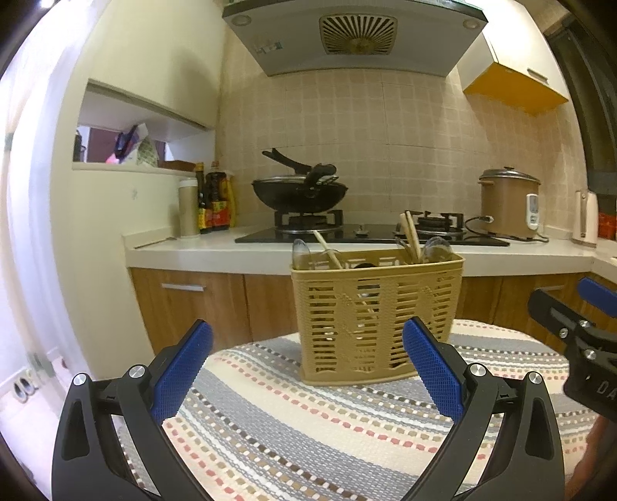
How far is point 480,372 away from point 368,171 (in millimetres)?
1014

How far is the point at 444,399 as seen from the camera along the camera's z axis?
2.42 inches

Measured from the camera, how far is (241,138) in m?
1.01

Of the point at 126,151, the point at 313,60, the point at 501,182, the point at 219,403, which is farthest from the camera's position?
the point at 313,60

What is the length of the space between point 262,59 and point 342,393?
46.40 inches

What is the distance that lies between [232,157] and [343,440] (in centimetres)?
115.5

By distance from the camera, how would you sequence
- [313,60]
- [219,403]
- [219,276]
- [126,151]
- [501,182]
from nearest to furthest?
[219,403], [219,276], [501,182], [126,151], [313,60]

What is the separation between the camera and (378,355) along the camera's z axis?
0.785ft

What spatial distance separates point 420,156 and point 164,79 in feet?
3.64

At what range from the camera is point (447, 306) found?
0.744 feet

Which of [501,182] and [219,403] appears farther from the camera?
[501,182]

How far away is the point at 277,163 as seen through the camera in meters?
1.02

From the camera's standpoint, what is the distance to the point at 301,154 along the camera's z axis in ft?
3.26

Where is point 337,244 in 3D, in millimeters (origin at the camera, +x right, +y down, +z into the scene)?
(65, -24, 517)

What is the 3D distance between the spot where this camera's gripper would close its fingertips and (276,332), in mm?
430

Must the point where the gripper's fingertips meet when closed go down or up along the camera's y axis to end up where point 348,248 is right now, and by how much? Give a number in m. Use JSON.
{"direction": "up", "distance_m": 0.049}

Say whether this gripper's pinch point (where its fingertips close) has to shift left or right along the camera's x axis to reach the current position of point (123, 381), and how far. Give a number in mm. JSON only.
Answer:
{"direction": "left", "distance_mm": 64}

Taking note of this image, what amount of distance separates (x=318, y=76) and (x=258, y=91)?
0.30m

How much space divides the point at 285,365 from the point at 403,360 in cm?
15.4

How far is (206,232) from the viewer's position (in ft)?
2.75

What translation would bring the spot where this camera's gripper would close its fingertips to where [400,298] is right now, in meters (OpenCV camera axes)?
(0.092, 0.007, 0.090)

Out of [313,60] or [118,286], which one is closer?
[118,286]

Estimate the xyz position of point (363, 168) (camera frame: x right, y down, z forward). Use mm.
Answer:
(240, -376, 965)

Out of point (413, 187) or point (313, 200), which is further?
point (413, 187)

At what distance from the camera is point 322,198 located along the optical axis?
0.67 meters

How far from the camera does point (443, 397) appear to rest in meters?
0.06

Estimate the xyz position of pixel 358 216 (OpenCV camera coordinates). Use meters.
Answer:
(0.221, -0.169, 1.013)
